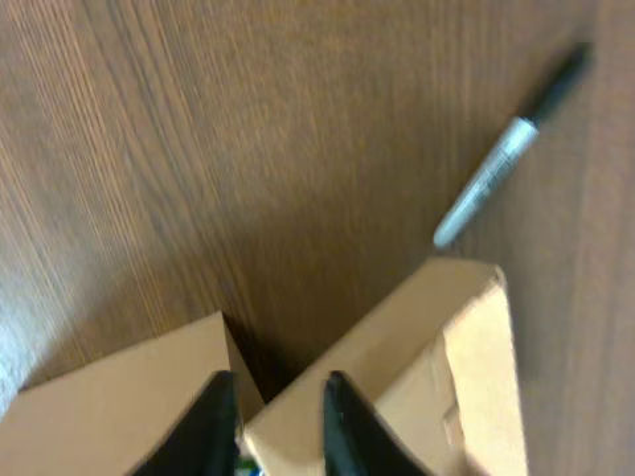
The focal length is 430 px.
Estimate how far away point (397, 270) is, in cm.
28.0
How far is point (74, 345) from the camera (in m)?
0.25
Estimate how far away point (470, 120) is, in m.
0.25
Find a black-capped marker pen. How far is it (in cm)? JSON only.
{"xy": [521, 131], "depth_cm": 26.1}
